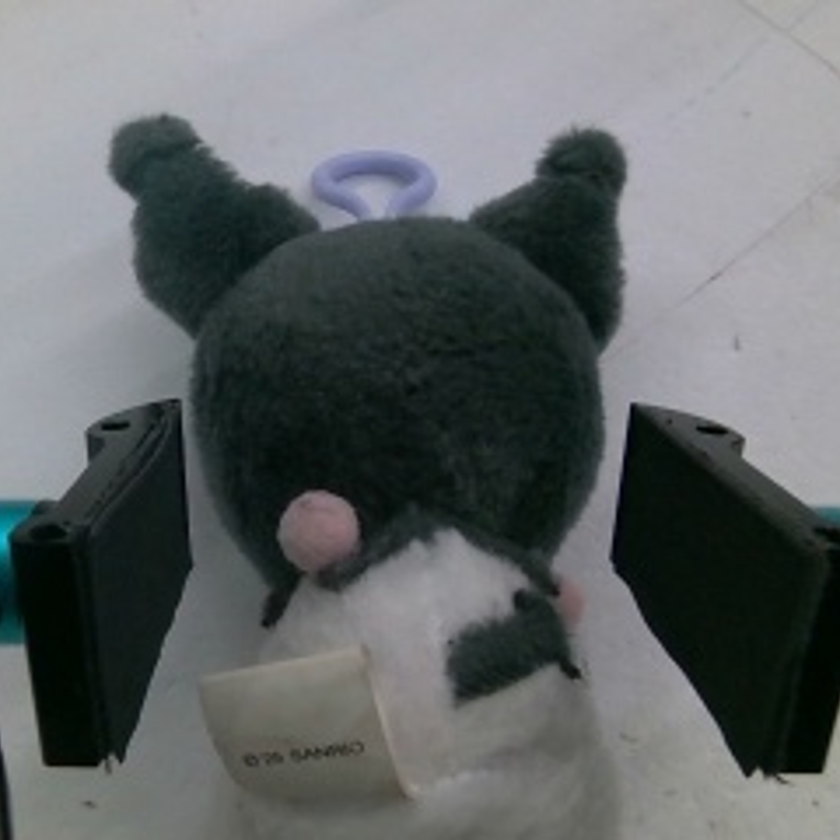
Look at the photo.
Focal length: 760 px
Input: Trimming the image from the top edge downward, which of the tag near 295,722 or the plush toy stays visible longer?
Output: the tag
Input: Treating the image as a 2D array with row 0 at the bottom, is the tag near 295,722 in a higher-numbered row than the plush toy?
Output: no
